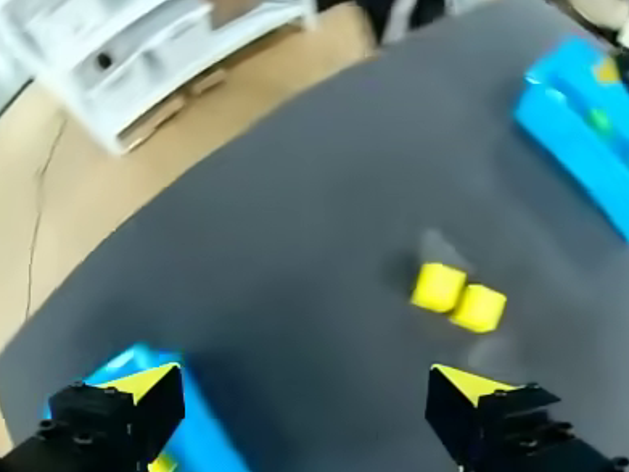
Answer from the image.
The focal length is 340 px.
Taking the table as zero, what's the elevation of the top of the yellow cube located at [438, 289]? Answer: 30 millimeters.
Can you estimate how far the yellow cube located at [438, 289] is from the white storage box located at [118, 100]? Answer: 1402 millimeters.
